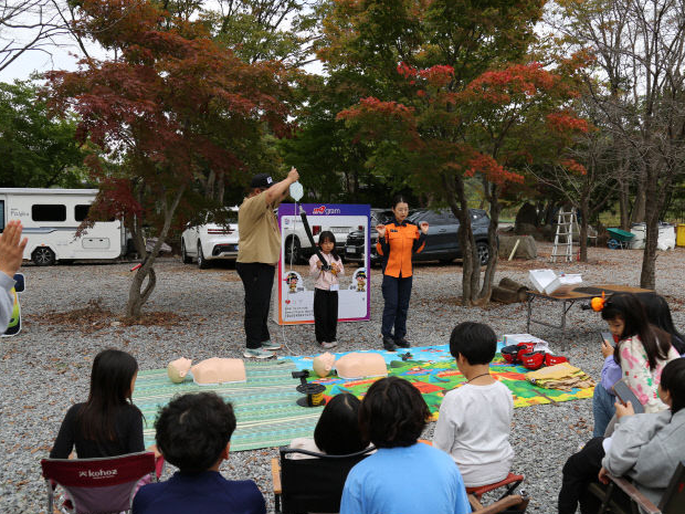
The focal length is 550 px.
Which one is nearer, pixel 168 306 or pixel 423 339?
pixel 423 339

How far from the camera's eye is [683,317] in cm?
778

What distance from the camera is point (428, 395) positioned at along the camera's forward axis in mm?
4516

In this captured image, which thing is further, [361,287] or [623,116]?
[623,116]

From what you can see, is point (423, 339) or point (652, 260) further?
point (652, 260)

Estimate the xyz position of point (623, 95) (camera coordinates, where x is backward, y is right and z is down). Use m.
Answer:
(-12.54, 6.56, -3.76)

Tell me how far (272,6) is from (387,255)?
13.2m

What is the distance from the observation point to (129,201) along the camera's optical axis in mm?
7112

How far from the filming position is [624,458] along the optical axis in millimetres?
2029

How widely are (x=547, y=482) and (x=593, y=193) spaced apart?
23.4 meters

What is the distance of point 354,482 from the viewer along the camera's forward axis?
1.66 metres

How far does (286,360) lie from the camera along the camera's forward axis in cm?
563

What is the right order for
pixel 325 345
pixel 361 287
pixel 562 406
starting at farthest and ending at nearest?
pixel 361 287
pixel 325 345
pixel 562 406

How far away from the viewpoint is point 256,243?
5577 mm

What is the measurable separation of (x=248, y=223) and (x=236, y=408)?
78.8 inches

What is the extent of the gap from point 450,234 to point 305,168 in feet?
14.6

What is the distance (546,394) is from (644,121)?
6.01 meters

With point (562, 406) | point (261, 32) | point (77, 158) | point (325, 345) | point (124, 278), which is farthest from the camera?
point (77, 158)

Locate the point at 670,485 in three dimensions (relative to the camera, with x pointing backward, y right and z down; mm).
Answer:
(-1784, 1092, 763)

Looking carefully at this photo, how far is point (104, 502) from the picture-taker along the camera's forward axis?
7.16 ft

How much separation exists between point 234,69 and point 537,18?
14.2ft

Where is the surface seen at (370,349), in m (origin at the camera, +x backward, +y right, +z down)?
(-6.15, 0.32, 1.04)

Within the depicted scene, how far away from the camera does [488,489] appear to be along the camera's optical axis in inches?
90.0
